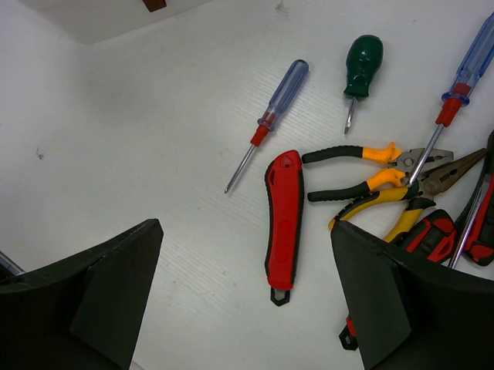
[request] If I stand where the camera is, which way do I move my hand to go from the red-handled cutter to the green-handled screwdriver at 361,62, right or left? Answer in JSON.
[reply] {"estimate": "right"}
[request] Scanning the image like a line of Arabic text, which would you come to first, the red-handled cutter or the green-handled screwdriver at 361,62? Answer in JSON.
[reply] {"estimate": "the green-handled screwdriver"}
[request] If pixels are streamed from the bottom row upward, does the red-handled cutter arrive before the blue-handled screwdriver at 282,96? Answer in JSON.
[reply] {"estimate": "yes"}
